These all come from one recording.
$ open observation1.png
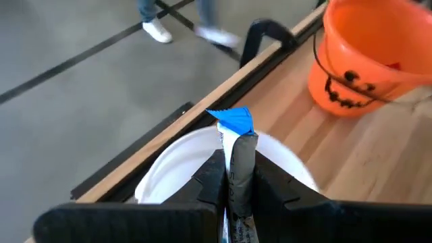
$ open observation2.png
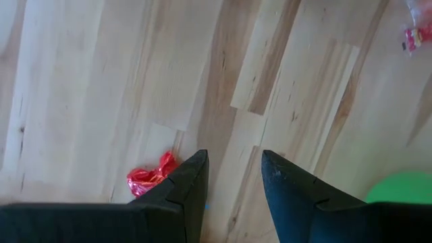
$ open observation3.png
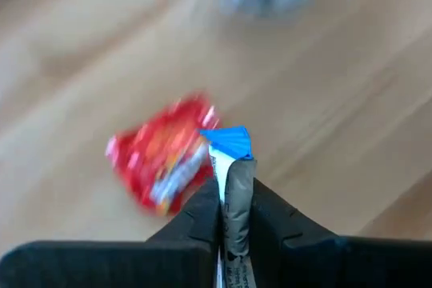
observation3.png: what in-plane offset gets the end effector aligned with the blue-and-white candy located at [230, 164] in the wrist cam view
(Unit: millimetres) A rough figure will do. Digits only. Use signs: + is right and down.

(-3, -22)

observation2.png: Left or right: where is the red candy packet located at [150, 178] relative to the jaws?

left

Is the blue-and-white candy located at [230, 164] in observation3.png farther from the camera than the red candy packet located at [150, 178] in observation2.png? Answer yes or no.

no

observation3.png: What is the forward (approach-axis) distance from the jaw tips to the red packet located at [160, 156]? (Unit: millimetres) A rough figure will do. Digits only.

68

